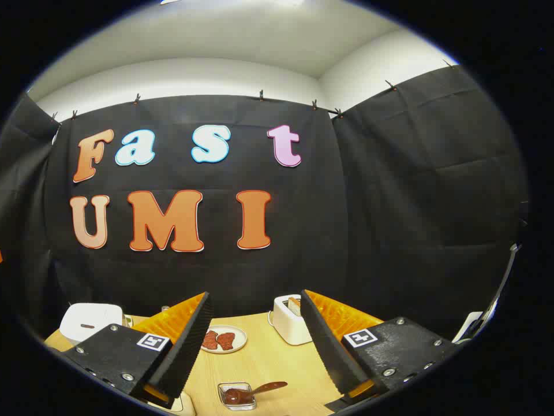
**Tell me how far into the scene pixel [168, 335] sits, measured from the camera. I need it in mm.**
Approx. 67 mm.

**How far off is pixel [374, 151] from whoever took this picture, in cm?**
Approx. 86.2 cm.

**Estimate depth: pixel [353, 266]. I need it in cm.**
Approx. 92.7 cm.

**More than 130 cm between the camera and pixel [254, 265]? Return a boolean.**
False

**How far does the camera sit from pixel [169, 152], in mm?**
Approx. 730 mm.

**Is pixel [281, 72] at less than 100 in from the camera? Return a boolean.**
True

